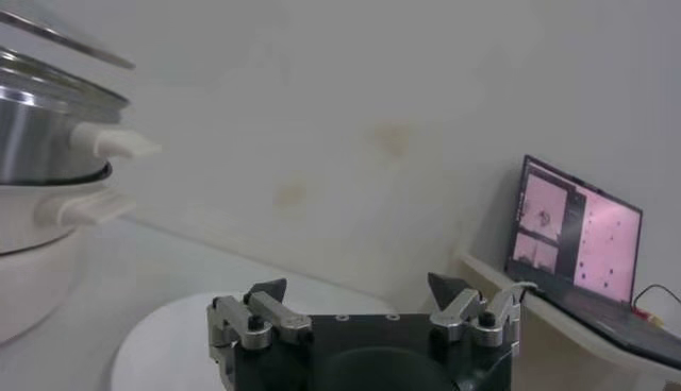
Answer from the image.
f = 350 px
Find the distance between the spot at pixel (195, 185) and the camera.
25.4 in

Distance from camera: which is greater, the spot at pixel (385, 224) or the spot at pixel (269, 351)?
The spot at pixel (385, 224)

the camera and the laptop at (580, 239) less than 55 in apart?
Yes

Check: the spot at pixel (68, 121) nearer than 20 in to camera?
Yes

